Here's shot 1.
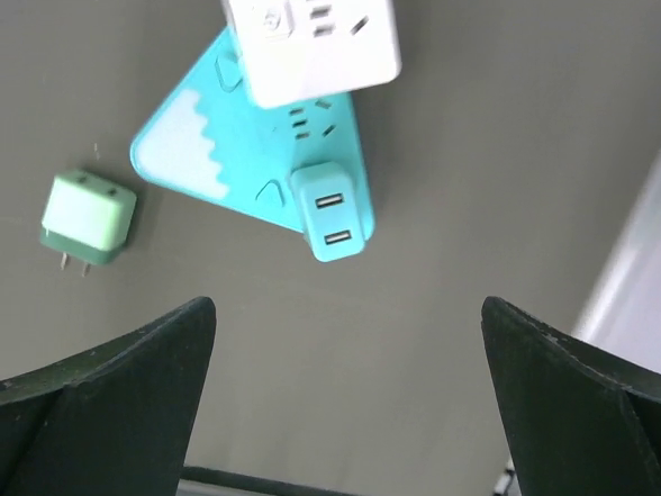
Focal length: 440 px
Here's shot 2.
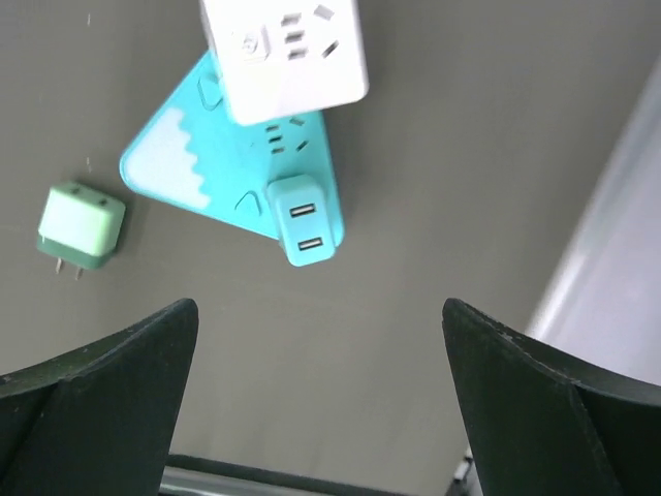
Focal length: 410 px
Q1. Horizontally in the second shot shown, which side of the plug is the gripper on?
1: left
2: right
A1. 2

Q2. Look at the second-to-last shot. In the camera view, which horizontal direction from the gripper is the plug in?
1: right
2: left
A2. 2

